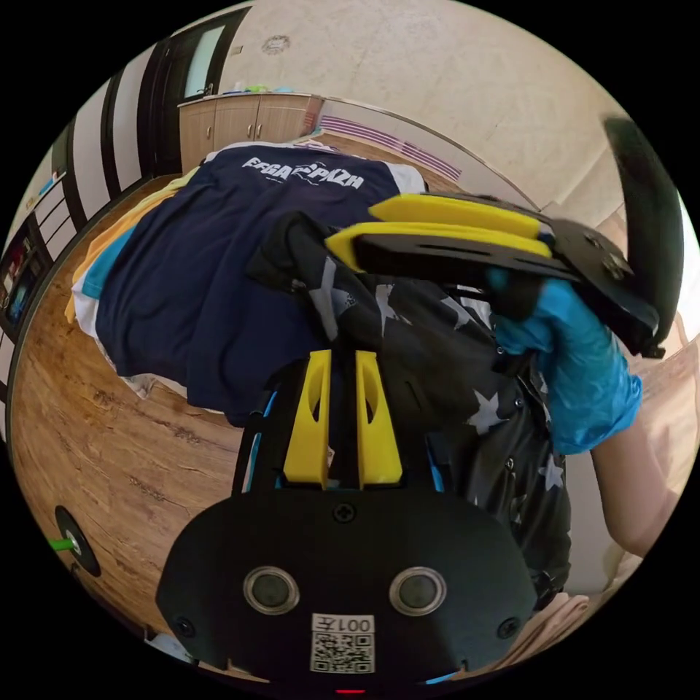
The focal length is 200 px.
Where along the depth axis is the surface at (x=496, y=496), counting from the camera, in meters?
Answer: Depth: 0.185 meters.
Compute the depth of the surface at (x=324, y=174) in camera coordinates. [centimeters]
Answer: It's roughly 32.6 centimeters from the lens.
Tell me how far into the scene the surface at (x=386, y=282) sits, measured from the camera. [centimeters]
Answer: Somewhere near 22.0 centimeters.
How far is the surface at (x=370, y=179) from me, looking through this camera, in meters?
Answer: 0.342 meters from the camera.
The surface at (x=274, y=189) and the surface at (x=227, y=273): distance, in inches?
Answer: ~6.3 inches
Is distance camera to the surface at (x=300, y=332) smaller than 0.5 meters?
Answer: yes
